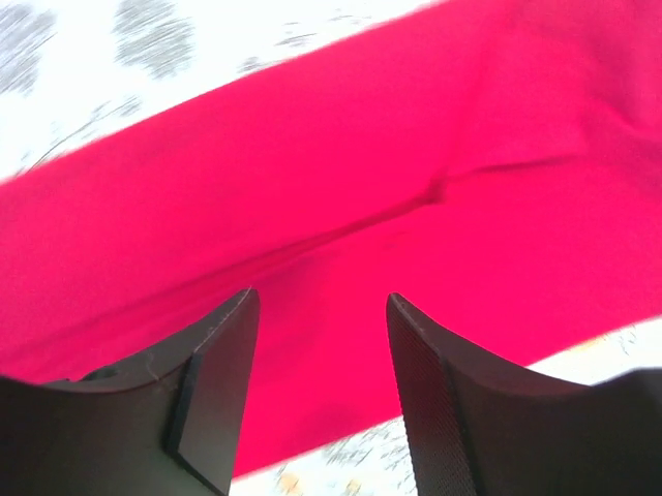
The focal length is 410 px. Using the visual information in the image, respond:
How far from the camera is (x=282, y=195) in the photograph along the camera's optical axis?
0.808ft

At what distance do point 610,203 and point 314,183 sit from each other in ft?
0.592

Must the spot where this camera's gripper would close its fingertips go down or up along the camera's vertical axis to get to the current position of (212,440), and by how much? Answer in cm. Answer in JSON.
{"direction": "down", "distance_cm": 2.5}

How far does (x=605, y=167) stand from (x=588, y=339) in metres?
0.106

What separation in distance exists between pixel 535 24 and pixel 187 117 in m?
0.213

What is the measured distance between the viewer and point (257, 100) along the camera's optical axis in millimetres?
242

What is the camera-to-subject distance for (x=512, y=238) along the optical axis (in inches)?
9.73

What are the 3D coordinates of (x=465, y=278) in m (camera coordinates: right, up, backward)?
(0.088, -0.016, -0.250)

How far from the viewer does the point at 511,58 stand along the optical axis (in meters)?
0.237

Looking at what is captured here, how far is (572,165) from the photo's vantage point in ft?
0.795

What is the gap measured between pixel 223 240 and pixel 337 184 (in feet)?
0.254

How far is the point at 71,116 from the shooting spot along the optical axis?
251mm

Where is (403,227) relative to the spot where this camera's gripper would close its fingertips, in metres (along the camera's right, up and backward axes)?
(0.051, 0.033, -0.100)

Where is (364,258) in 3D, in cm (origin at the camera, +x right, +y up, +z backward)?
(2.6, -0.4, -25.2)

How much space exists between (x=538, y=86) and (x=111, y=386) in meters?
0.266

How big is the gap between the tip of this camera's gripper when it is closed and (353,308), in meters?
0.107

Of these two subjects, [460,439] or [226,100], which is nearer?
[460,439]

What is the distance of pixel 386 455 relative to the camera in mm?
263

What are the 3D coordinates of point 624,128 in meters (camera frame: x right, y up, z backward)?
(0.180, 0.074, -0.239)

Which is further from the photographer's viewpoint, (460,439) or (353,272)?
(353,272)

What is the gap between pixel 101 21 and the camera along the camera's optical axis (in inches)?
9.71

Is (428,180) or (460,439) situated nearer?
(460,439)

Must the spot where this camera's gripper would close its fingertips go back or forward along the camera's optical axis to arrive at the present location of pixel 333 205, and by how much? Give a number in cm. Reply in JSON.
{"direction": "forward", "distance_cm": 9.8}

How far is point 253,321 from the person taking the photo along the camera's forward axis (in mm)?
143

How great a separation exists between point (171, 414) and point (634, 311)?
0.286 m
